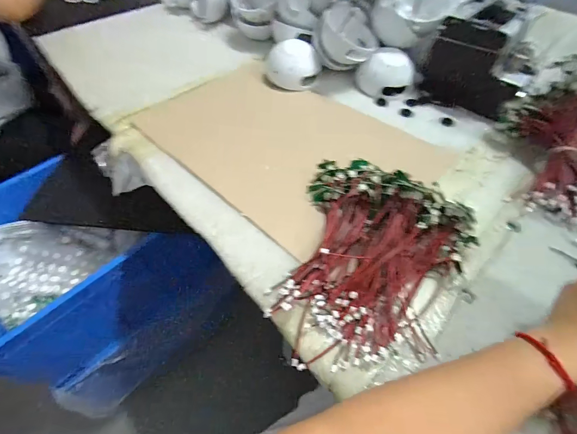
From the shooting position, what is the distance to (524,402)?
25.9 centimetres

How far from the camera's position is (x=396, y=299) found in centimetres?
35.5

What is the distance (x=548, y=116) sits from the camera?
1.588 ft

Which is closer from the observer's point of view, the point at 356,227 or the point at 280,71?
the point at 356,227

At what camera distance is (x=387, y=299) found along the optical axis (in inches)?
13.90

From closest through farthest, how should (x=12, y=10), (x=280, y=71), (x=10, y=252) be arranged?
(x=280, y=71), (x=12, y=10), (x=10, y=252)

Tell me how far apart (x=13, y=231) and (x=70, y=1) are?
2.061 feet

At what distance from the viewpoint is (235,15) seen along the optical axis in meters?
0.699

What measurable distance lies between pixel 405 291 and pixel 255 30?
2.118ft

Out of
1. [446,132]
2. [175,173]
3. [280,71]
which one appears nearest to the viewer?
[175,173]

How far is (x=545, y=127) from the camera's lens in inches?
19.25

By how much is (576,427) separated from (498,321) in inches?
4.46

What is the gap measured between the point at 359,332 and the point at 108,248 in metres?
0.761

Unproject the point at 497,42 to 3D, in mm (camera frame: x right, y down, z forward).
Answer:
(342, -285, 505)

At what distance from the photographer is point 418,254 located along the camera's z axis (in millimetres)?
368

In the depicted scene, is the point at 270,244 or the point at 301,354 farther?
the point at 270,244

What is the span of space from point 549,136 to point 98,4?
1126 mm

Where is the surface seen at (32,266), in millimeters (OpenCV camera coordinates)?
(-648, 125, 780)

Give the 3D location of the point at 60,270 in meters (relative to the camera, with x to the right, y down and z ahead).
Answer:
(-0.572, 0.133, 0.772)

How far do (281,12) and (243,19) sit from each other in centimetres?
11.2

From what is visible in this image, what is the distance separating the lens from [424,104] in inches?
23.57

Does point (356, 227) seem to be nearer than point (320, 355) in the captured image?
No

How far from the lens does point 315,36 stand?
605 millimetres
